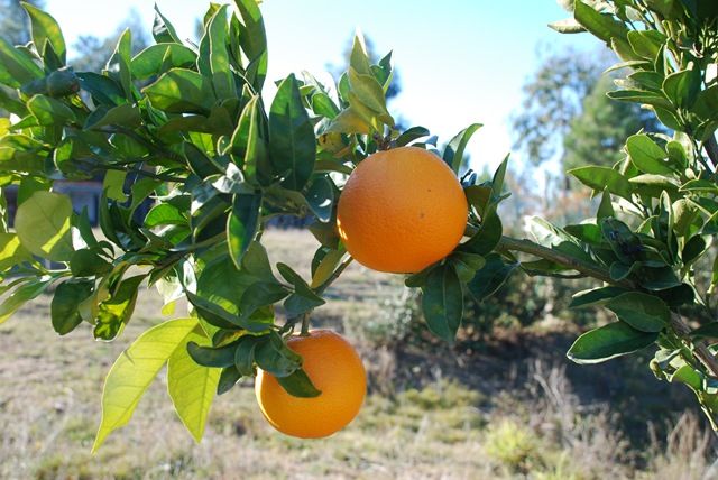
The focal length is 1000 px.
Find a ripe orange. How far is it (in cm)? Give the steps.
Pixel: (402, 211)
Edge pixels: (343, 241), (458, 181)
Size in the image = sqrt((458 - 343)^2 + (241 - 181)^2) = 130 px
Physical size ≈ 7.5 cm
Depth = focal length * physical size / size in the image = 1000 * 7.5 / 130 = 57.7 cm
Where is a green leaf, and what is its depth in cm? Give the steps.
Pixel: (138, 372)
Edge pixels: (92, 451), (178, 319)
Size in the image = sqrt((178 - 92)^2 + (451 - 319)^2) = 158 px
Physical size ≈ 10.3 cm
Depth = focal length * physical size / size in the image = 1000 * 10.3 / 158 = 65.2 cm
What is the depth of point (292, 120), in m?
0.553
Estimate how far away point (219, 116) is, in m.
0.564
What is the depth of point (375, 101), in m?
0.569
